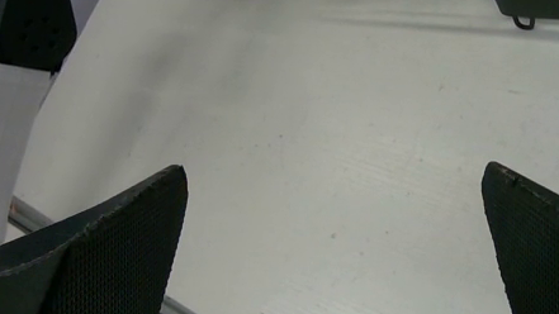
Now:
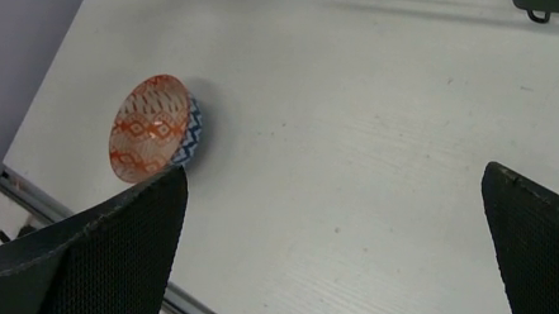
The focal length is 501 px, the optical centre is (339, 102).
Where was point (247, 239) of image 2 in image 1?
[244, 249]
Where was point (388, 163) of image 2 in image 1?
[383, 168]
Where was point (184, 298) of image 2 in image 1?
[179, 312]
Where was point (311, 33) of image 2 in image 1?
[307, 48]
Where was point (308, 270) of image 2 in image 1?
[305, 276]
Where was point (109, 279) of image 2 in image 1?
on the gripper
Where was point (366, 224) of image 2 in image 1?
[362, 228]
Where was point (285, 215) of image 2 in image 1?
[282, 223]
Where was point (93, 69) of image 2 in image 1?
[93, 90]
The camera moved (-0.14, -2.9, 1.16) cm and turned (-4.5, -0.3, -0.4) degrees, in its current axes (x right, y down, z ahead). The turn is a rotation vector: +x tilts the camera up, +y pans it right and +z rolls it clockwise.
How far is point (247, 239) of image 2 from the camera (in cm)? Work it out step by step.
Match in image 1: (244, 249)
Lens distortion: small
Without the rotation = (244, 249) rotated by (4.5, 0.3, 0.4) degrees = (248, 206)
Shift in y = 206 - 239 = -33 px
Pixels from centre = 206 - 102 = 104 px
Depth = (focal length * move down - pixels from centre * move ahead) / shift = (501 * (-2.9) - 104 * 1.16) / (-33) = (-1452.9 - 120.64) / (-33) = -1573.54 / (-33) = 47.7 cm
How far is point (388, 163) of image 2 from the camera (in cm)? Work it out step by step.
Match in image 1: (383, 168)
Lens distortion: small
Without the rotation = (383, 168) rotated by (4.5, 0.3, 0.4) degrees = (385, 129)
Shift in y = 129 - 163 = -34 px
Pixels from centre = 129 - 102 = 27 px
Depth = (focal length * move down - pixels from centre * move ahead) / shift = (501 * (-2.9) - 27 * 1.16) / (-34) = (-1452.9 - 31.32) / (-34) = -1484.22 / (-34) = 43.7 cm
